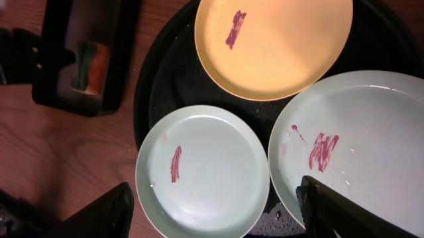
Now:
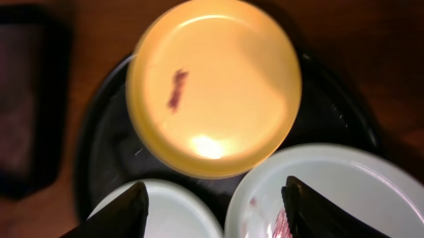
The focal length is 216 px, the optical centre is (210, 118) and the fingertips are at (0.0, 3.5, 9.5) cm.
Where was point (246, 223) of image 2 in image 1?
[286, 145]
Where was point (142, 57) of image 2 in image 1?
[207, 1]
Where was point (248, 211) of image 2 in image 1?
[288, 135]
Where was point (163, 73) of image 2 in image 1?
[224, 14]
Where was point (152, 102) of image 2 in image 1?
[211, 39]
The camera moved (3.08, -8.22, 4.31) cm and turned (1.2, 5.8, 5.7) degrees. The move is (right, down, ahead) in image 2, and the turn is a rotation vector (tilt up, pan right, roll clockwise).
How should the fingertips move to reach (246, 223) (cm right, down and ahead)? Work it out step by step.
Same point in image 1: (286, 145)
Lens distortion: small
Corrected for the turn = (286, 145) rotated by (-1.2, -5.8, -5.7) degrees = (265, 142)
Parallax in y = 142 - 223 = -81 px
Pixels from centre = 142 - 118 = 24 px
Depth = (focal length · move down - pixels from centre · move ahead) / parallax = (216 · (-8.22) - 24 · 4.31) / (-81) = (-1775.52 - 103.44) / (-81) = -1878.96 / (-81) = 23.2 cm
Right of the camera ≈ 3.9 cm
Down from the camera ≈ 11.5 cm
Offset = (right, down, depth) - fingertips = (3.9, 11.5, 23.2) - (0.0, 3.5, 9.5) = (3.9, 8.0, 13.7) cm
Would the fingertips close on that exact spot? no
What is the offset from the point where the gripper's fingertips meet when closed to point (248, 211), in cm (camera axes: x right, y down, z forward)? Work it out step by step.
Same point in image 1: (288, 135)
Lens distortion: small
Corrected for the turn = (288, 135) rotated by (-1.2, -5.8, -5.7) degrees = (266, 132)
Parallax in y = 132 - 211 = -79 px
Pixels from centre = 132 - 118 = 14 px
Depth = (focal length · move down - pixels from centre · move ahead) / parallax = (216 · (-8.22) - 14 · 4.31) / (-79) = (-1775.52 - 60.34) / (-79) = -1835.86 / (-79) = 23.2 cm
Right of the camera ≈ 4.1 cm
Down from the camera ≈ 10.2 cm
Offset = (right, down, depth) - fingertips = (4.1, 10.2, 23.2) - (0.0, 3.5, 9.5) = (4.1, 6.7, 13.7) cm
Would the fingertips close on that exact spot? no
